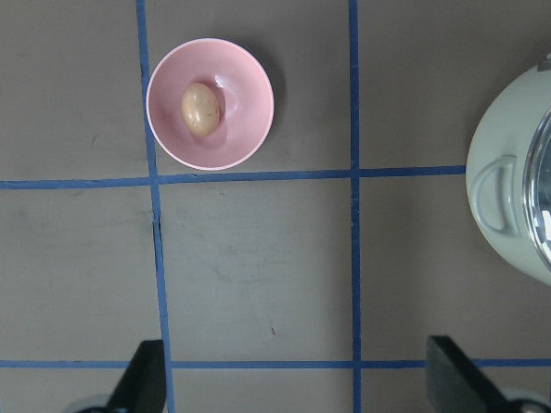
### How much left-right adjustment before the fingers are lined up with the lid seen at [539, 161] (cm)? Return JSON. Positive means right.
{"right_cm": 22.1}

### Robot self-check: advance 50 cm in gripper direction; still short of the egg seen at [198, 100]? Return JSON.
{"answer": false}

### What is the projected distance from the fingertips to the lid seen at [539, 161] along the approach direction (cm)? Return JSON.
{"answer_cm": 20.2}

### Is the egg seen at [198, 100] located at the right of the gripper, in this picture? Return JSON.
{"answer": false}

